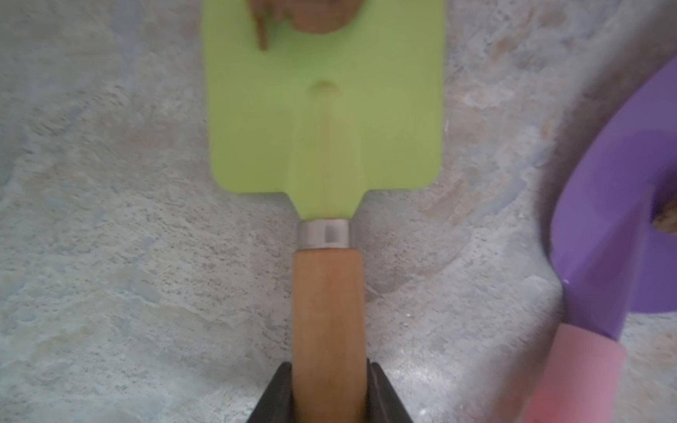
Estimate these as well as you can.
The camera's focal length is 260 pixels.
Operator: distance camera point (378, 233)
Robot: 3.7 inches
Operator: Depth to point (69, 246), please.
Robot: 3.5 inches
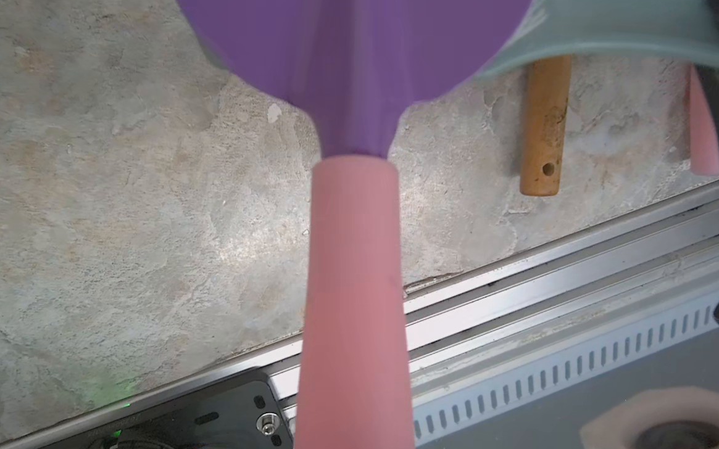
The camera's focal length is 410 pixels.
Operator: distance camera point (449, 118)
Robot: 9.6 inches
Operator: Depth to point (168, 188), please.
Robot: 8.7 inches
